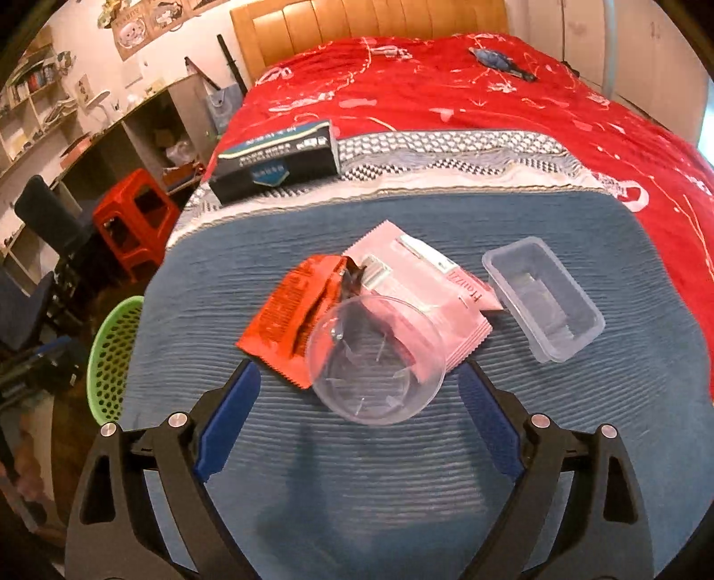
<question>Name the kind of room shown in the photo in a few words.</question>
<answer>A bedroom</answer>
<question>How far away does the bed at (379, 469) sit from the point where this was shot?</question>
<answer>about 129 mm</answer>
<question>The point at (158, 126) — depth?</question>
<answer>about 1116 mm</answer>
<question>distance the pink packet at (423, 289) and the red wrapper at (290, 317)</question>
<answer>about 87 mm</answer>
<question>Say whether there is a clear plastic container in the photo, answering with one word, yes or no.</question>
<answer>Yes</answer>
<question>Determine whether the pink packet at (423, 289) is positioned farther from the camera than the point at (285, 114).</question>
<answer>nope</answer>
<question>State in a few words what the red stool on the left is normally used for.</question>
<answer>Sitting on</answer>
